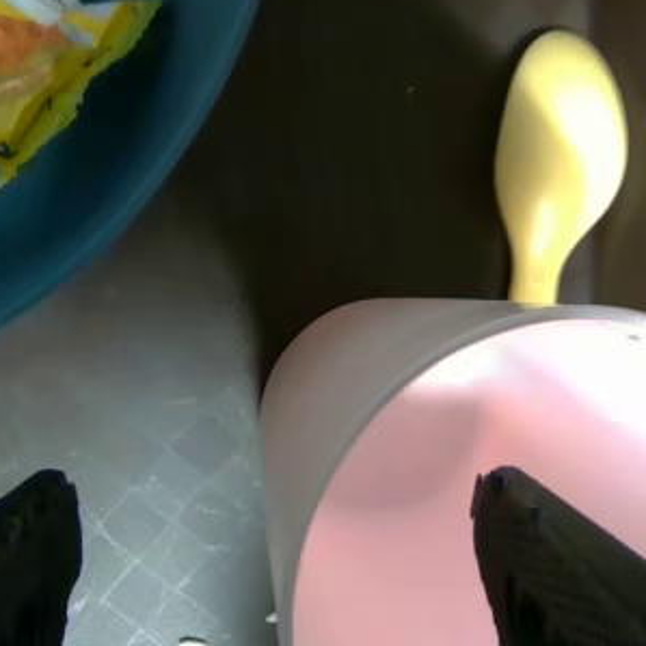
(1) Give me a length estimate for the yellow spoon at pixel (560, 145).
Solution: Approximately 5.9 centimeters
(2) Checking: how far is the yellow spoon at pixel (560, 145) from my camera right now?
Solution: Approximately 16.8 centimeters
